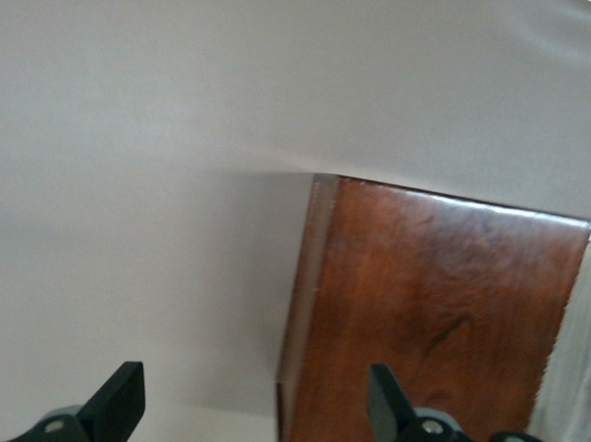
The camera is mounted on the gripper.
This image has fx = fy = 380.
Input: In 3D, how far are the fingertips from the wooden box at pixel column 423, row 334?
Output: approx. 27.4 centimetres
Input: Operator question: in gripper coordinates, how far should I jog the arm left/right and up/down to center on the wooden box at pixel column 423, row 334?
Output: 15.6 centimetres right / 5.4 centimetres down
